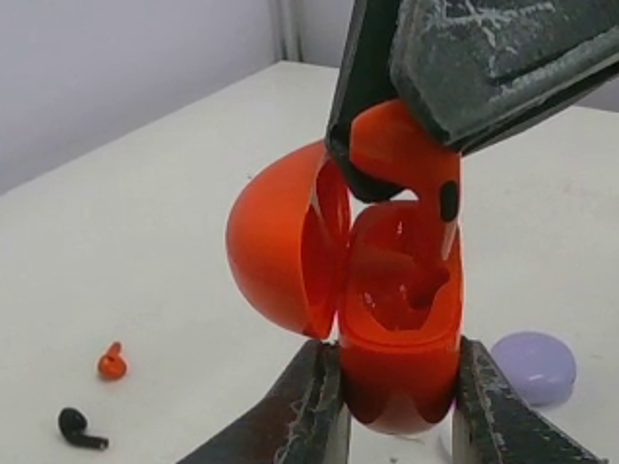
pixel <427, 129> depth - 4.1 inches
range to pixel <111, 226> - 25.0 inches
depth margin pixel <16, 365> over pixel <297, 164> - 13.9 inches
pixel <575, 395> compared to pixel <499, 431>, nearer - Pixel <499, 431>
